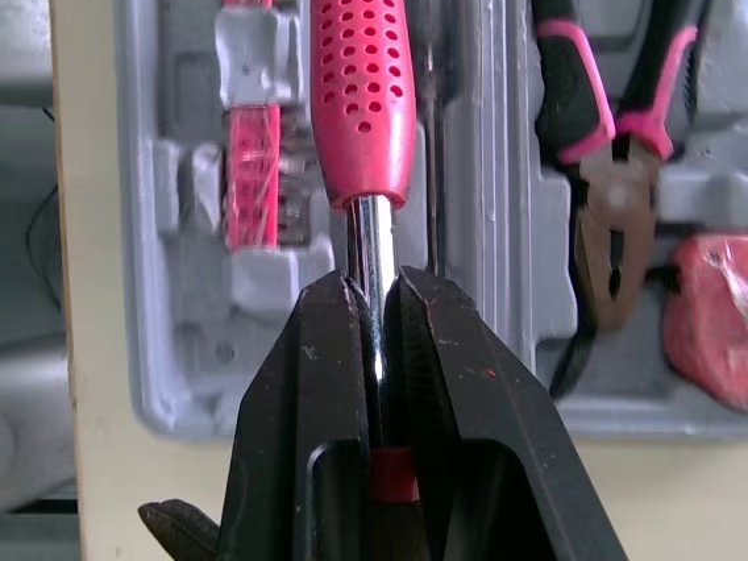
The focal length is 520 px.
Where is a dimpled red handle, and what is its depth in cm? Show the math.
Position in the image: (362, 80)
Endpoints: (313, 68), (411, 66)
Size in the image = sqrt((411 - 313)**2 + (68 - 66)**2) = 98 px
Physical size ~ 2.0 cm
Distance from the camera = focal length * physical size / size in the image = 520 * 2.0 / 98 = 10.6 cm
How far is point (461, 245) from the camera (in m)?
0.17
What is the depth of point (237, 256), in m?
0.17
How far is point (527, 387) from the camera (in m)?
0.06
